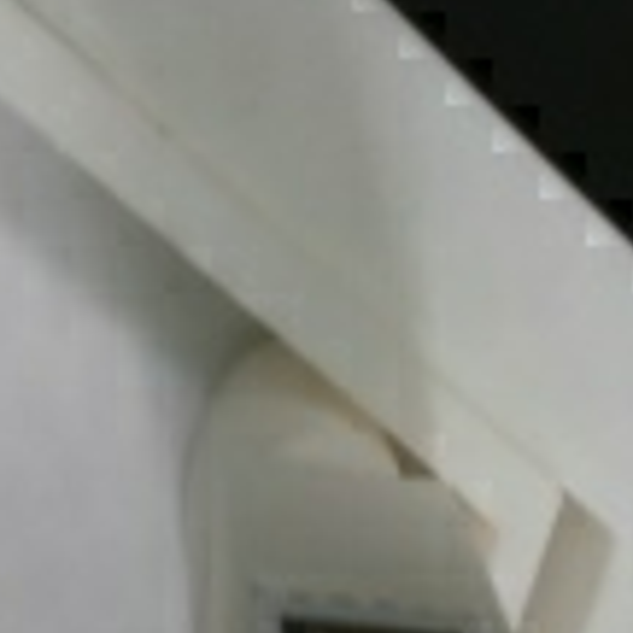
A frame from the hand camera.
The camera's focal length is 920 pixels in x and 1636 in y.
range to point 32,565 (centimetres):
14.4
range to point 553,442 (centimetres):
12.4
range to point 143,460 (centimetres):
14.4
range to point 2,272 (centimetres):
13.6
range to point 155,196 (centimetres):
11.0
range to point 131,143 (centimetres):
10.9
